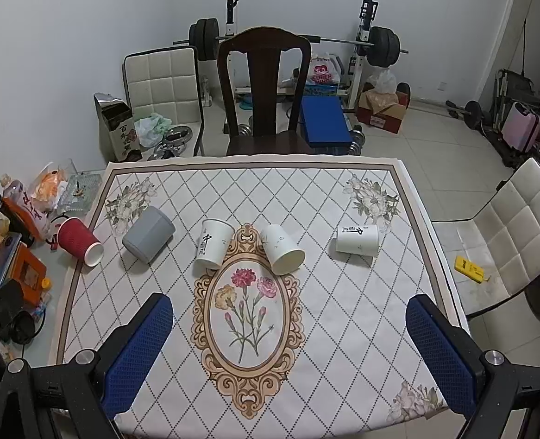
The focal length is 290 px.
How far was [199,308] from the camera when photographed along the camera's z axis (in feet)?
1.749

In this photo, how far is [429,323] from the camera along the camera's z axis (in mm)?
88

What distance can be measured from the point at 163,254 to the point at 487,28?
125.42 inches

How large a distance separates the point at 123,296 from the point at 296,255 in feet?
1.236

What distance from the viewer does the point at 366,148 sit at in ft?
6.514

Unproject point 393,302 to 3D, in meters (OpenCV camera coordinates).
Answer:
(0.255, 0.174, 0.537)

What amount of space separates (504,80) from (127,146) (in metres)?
3.225

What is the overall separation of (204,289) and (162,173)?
0.377m

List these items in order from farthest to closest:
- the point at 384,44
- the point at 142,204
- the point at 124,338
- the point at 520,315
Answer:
1. the point at 384,44
2. the point at 520,315
3. the point at 142,204
4. the point at 124,338

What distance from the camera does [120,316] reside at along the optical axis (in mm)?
511

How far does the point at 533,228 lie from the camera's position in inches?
27.95

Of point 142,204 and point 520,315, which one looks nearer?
point 142,204

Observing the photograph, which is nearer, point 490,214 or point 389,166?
point 389,166

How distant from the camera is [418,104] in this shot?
8.024ft

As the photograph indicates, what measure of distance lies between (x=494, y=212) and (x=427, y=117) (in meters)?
1.860

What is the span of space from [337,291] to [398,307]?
13.5 centimetres

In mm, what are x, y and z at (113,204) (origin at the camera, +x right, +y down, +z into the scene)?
(-426, -39, 694)

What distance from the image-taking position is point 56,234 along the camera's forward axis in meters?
0.622

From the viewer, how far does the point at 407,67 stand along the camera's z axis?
217.4cm

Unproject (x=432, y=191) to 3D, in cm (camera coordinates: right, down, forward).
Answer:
(111.7, -19.3, 174.0)

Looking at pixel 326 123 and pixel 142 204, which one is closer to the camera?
pixel 142 204

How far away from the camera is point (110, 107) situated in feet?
3.485

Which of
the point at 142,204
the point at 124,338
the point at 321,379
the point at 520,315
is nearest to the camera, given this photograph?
the point at 124,338
